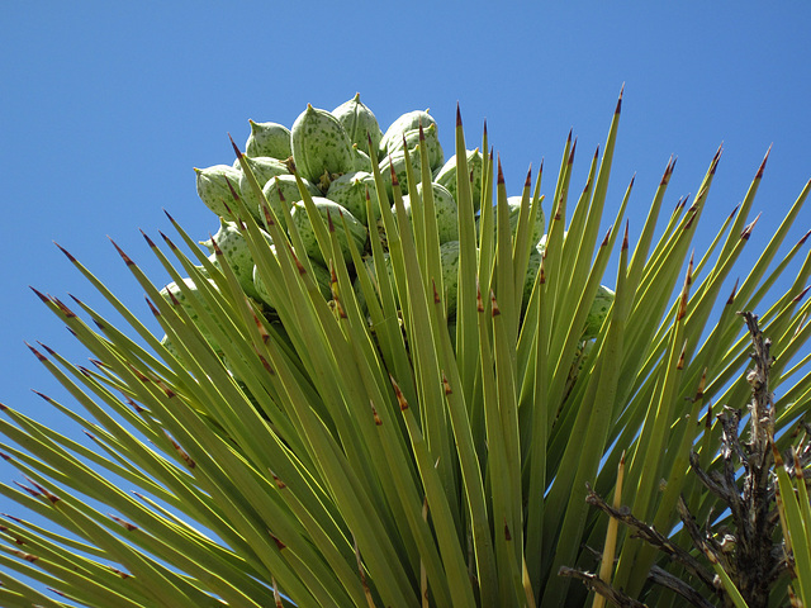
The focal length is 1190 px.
Q: To pick up the speckled seed pod at (319, 146), how wide is it across?
A. 76 millimeters
B. 118 millimeters
C. 49 millimeters
A: C
Q: How wide must the gripper open to fit around the green seed pod at (236, 253)?
A. 86 millimeters
B. 50 millimeters
A: B
